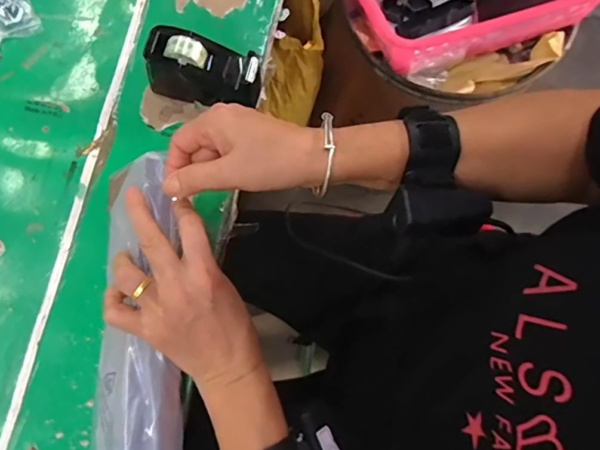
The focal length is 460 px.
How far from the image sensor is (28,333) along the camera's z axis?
416 millimetres

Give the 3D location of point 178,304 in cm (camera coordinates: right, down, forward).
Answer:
(-9.3, 5.9, 34.0)

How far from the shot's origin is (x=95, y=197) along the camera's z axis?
0.45 meters

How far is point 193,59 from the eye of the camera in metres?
0.43

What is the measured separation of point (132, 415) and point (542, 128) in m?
0.37

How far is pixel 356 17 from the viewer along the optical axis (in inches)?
28.43

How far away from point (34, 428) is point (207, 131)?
31.6 centimetres

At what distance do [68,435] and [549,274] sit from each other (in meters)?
0.40

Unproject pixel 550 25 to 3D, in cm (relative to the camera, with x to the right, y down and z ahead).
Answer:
(34.4, -28.0, 68.9)

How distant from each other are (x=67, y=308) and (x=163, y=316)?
15.1 cm

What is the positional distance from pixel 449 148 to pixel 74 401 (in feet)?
1.26

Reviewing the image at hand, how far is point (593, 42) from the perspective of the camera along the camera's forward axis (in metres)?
1.20

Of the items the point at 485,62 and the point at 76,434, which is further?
the point at 485,62

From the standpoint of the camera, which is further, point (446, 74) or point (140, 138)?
point (446, 74)

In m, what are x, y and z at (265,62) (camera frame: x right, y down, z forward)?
(-0.039, -0.177, 0.498)

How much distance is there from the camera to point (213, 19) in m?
0.50

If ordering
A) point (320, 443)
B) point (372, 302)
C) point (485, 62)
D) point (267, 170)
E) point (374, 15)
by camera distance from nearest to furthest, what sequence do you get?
point (267, 170)
point (320, 443)
point (372, 302)
point (374, 15)
point (485, 62)

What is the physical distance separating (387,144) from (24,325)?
368 mm

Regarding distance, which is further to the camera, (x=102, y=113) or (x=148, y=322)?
(x=102, y=113)

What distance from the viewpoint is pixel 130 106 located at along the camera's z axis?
0.47m

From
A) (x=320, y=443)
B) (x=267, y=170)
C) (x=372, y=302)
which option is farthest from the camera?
(x=372, y=302)

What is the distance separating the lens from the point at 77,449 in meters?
0.40

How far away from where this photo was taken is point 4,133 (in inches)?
17.79
